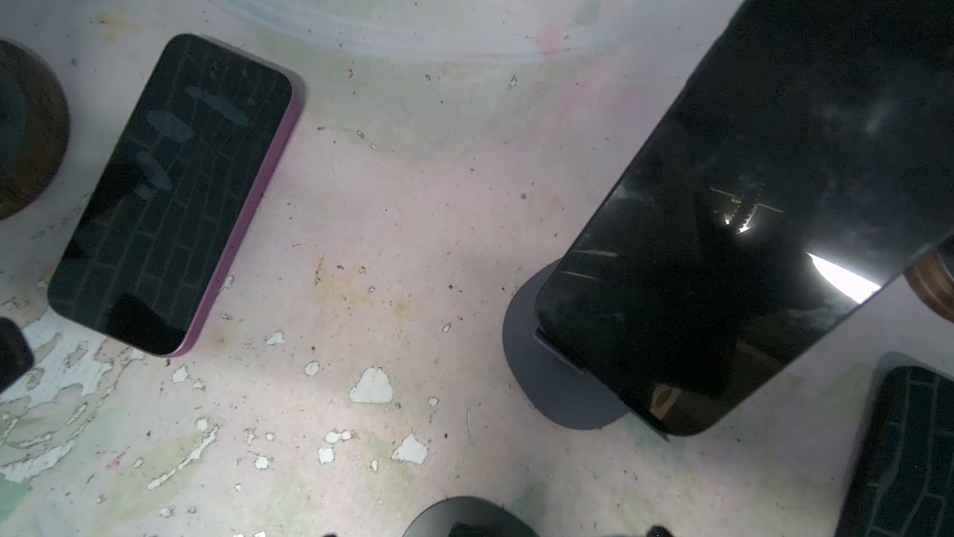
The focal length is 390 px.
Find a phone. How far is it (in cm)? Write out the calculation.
Position in the image: (138, 279)
Edge pixels: (111, 336), (242, 54)
Size in pixels = sqrt((242 - 111)**2 + (336 - 54)**2) = 311 px
Physical size ~ 14.8 cm
Distance from the camera = focal length * physical size / size in pixels = 390 * 14.8 / 311 = 18.6 cm
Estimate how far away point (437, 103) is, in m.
0.217
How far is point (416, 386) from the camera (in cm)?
20.1
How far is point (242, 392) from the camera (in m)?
0.195
